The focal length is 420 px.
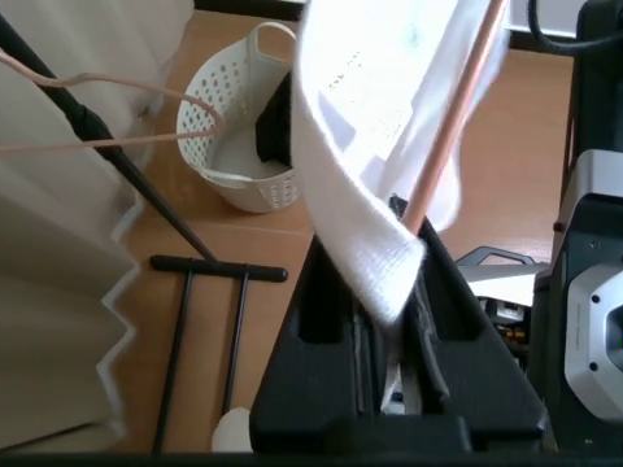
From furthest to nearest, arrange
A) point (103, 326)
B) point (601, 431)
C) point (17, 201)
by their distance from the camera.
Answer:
point (103, 326)
point (17, 201)
point (601, 431)

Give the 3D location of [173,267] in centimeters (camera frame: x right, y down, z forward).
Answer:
(-41.7, 10.4, 131.2)

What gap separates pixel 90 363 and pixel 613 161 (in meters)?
1.226

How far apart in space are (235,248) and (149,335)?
35.3cm

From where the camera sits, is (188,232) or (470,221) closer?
(188,232)

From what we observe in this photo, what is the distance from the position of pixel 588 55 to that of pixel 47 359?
113.2cm

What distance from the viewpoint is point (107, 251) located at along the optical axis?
116.1cm

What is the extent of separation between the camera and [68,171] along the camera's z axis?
99.4cm

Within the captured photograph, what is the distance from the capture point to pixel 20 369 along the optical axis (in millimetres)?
874

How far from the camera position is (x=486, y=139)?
143.4 centimetres

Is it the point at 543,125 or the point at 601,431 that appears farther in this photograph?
the point at 543,125

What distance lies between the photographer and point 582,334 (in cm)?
36.7

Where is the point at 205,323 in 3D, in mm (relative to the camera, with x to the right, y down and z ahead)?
(-308, 265, 1262)

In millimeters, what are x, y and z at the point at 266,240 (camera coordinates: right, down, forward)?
(-137, 22, 1339)

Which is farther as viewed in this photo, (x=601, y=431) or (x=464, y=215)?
(x=464, y=215)

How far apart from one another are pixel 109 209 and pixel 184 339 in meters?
0.422

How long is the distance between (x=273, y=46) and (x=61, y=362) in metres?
1.010

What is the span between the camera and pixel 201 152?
1270 millimetres

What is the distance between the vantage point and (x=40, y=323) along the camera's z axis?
2.958 feet

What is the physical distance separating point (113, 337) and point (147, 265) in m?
0.237

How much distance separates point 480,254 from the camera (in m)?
1.078

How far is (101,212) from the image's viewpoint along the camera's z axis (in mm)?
1161

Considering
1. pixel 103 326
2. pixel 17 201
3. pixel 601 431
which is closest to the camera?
pixel 601 431
